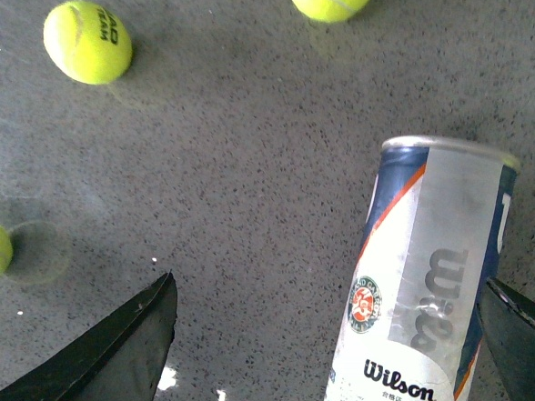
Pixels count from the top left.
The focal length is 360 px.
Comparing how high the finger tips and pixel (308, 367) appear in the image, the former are higher.
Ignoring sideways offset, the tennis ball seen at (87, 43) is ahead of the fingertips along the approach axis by 24.3 cm.
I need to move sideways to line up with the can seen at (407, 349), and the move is 4.8 cm to the right.
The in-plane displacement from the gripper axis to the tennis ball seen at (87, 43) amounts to 17.5 cm to the left and 3.7 cm up.
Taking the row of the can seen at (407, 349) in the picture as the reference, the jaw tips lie above it.
